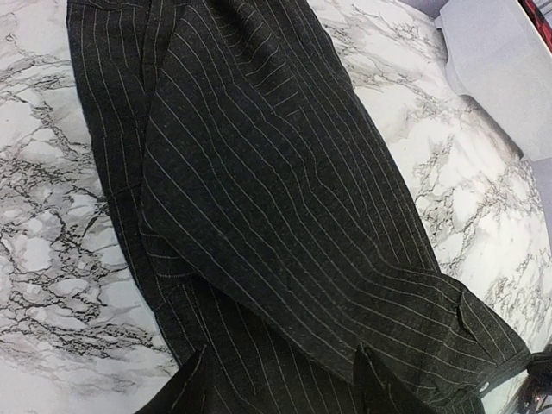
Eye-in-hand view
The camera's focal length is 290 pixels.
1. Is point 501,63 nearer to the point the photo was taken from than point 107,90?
No.
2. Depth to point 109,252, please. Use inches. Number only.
6
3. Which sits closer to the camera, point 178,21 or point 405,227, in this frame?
point 178,21
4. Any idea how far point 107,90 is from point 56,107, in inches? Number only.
2
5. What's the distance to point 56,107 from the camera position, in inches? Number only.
6
